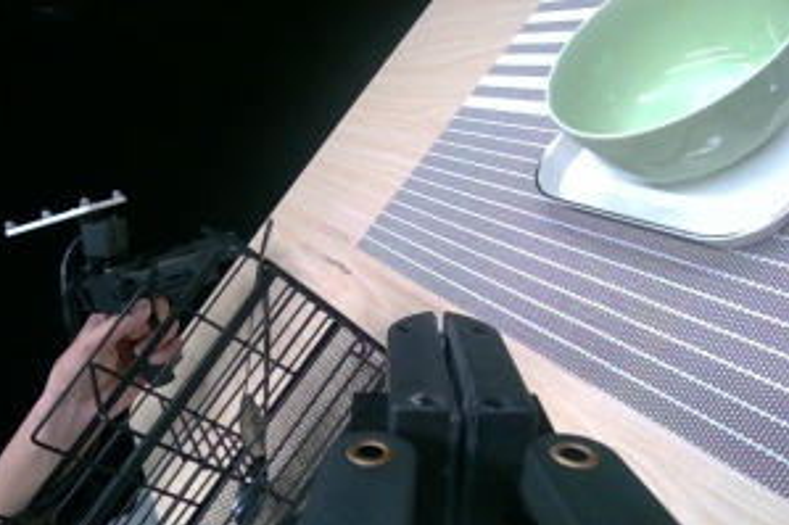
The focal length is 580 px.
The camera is 25.3 centimetres above the table.
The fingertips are 17.7 centimetres off the table.
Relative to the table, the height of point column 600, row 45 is 5.5 centimetres.
